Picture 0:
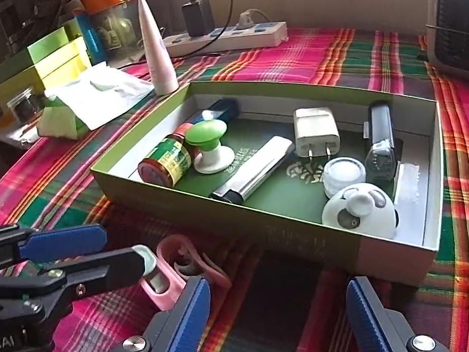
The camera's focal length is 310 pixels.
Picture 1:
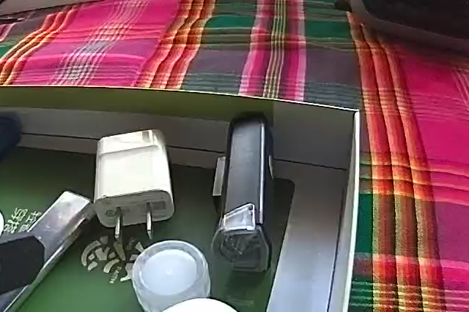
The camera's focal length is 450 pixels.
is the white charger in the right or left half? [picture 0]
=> right
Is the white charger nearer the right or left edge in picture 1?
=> left
